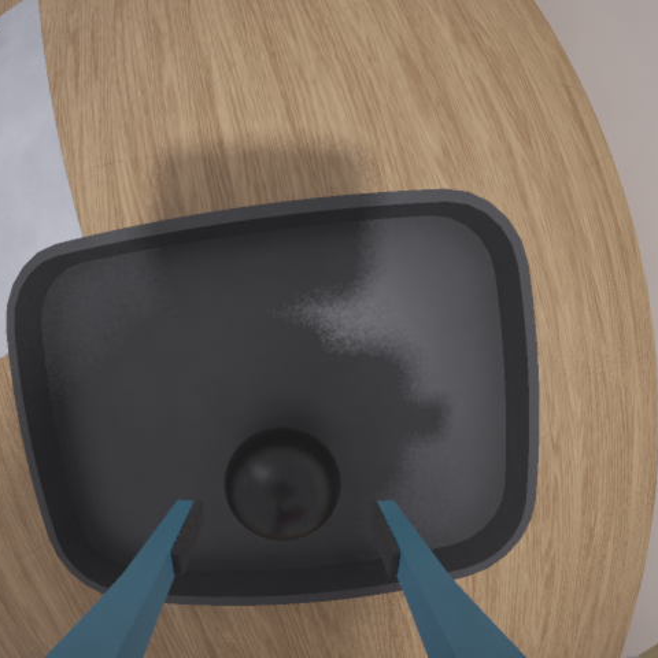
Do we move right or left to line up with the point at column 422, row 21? right
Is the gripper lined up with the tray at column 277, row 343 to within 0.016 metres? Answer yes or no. no
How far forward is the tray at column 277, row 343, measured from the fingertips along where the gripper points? about 0.111 metres
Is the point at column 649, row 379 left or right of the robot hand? right
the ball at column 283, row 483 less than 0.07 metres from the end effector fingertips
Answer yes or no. yes
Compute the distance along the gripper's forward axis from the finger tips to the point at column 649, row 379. about 0.102 metres
